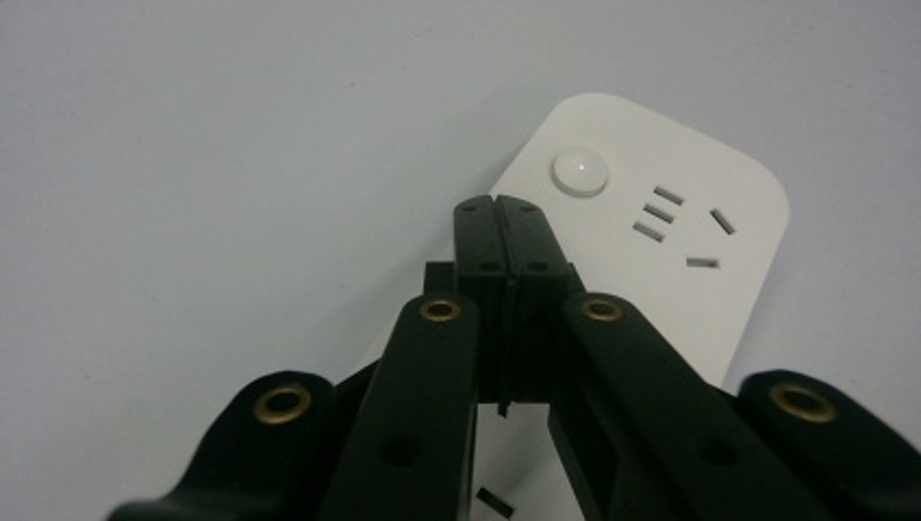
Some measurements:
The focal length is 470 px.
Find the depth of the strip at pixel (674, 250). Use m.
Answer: Approximately 0.114 metres.
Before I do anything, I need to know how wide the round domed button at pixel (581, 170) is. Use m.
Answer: Approximately 0.014 metres.
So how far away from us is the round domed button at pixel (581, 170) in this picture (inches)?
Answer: Approximately 4.8 inches.
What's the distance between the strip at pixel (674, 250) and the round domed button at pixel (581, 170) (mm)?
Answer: Approximately 31 millimetres.
